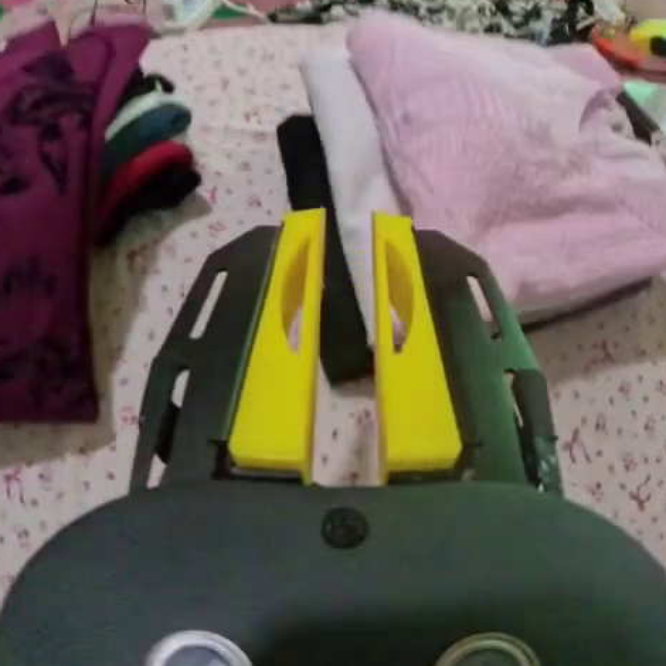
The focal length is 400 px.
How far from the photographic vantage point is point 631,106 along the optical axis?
1.668 feet

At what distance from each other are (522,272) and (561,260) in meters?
0.050

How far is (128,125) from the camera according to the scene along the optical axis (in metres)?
0.323

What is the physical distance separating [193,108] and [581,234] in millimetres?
502

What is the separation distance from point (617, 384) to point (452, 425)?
16.24 inches

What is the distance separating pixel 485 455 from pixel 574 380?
0.376 m

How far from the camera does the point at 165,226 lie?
40.9 cm

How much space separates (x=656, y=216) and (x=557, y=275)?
0.160 meters

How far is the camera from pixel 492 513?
56mm

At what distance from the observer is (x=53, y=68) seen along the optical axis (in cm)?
25.2

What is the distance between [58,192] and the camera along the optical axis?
26.4cm

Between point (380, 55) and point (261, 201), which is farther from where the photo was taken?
point (261, 201)

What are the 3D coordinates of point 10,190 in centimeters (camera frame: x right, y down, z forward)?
(-26.3, -9.4, 24.7)

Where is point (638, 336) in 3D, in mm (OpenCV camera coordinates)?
(353, 27, 392)

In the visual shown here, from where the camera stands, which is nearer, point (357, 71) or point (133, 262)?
point (357, 71)

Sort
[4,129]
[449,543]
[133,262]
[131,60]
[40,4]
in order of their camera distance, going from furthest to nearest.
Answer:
[40,4]
[133,262]
[131,60]
[4,129]
[449,543]

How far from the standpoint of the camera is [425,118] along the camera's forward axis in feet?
0.837

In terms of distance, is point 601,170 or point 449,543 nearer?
point 449,543

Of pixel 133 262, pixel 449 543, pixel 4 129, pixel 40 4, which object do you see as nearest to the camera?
pixel 449 543

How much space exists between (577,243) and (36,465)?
51.5 cm

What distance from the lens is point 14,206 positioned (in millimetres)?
249

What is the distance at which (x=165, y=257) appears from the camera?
1.300ft

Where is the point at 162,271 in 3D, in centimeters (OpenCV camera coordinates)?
(-17.7, -5.7, 39.1)
